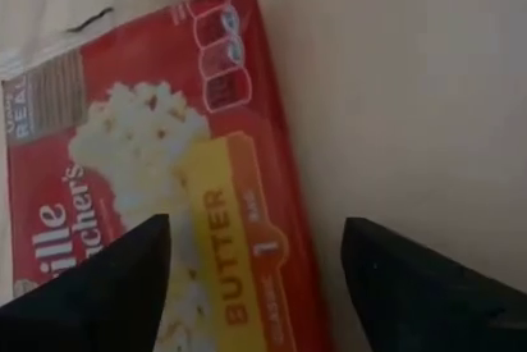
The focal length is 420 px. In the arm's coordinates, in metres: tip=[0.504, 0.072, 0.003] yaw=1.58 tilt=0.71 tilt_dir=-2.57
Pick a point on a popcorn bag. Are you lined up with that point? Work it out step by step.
Popcorn bag: pixel (147, 133)
Where the gripper would land, going straight down: (264, 237)
Offset right in the picture ≈ -0.031 m
Offset up in the picture ≈ 0.030 m
Picture right, in the arm's axes = (cos(yaw), sin(yaw)) = (cos(1.58), sin(1.58)) = (-0.009, 1.000)
Picture up, in the arm's axes = (-sin(yaw), cos(yaw)) = (-1.000, -0.009)
Move = offset right * picture right + offset up * picture up = -0.031 * (-0.009, 1.000) + 0.030 * (-1.000, -0.009) = (-0.030, -0.031) m
Goal = tip + move = (0.504, 0.072) + (-0.030, -0.031) = (0.474, 0.041) m
Distance to move = sqrt((-0.030)^2 + (-0.031)^2) = 0.043 m
Lined up (within 0.02 m)? 0.043 >= 0.02, so no
